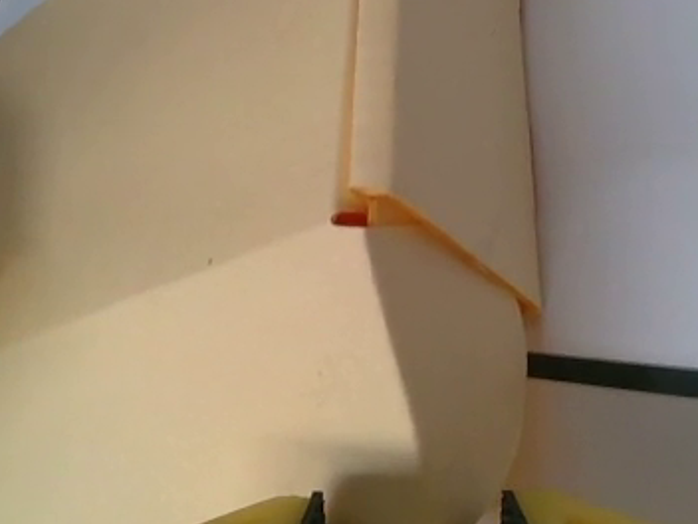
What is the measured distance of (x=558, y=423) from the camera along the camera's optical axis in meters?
0.110

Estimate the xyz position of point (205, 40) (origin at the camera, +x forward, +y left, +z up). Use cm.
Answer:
(13.4, 2.4, 3.8)

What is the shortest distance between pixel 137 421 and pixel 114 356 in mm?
11

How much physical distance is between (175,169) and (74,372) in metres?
0.036

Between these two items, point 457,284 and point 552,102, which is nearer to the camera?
point 457,284

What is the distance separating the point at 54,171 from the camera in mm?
155

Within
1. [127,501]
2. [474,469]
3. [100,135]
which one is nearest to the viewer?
[474,469]

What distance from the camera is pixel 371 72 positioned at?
0.337 feet

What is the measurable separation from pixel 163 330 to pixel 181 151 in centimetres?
2.9

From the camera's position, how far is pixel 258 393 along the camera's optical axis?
10.3 centimetres

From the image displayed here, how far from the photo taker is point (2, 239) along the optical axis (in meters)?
0.159

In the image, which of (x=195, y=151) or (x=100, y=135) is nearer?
(x=195, y=151)

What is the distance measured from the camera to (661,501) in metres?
0.097

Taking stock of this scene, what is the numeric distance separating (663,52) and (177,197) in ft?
0.266

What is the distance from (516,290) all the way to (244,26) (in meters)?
0.061

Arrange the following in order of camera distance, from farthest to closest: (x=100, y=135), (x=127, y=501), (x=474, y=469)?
(x=100, y=135), (x=127, y=501), (x=474, y=469)

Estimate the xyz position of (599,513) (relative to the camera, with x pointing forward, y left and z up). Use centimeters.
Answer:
(8.0, -2.6, -2.6)

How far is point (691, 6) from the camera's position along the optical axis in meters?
0.124

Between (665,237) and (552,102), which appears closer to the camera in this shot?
(665,237)

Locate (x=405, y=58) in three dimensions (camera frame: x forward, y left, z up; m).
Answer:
(0.105, -0.008, 0.027)

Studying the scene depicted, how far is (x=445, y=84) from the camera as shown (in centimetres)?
11.2

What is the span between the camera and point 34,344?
0.136 meters
